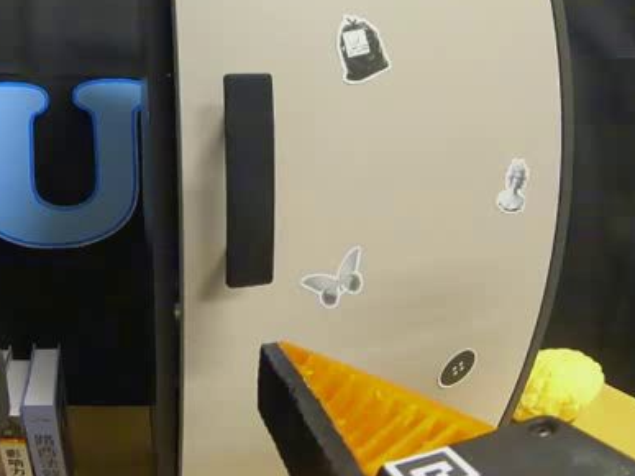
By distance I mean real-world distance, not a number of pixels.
Operator: Compute the norm of the vector from the spot at (542, 0) to the spot at (407, 105).
Robot: 8.2 inches.
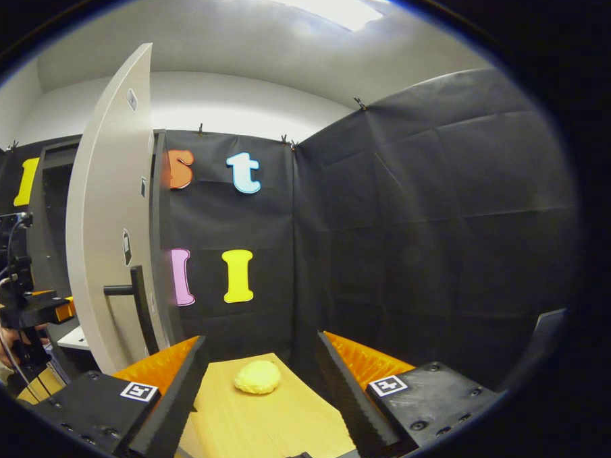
Operator: Compute the norm of the vector from the spot at (387, 259) to the spot at (350, 210).
Robot: 10.4 inches.
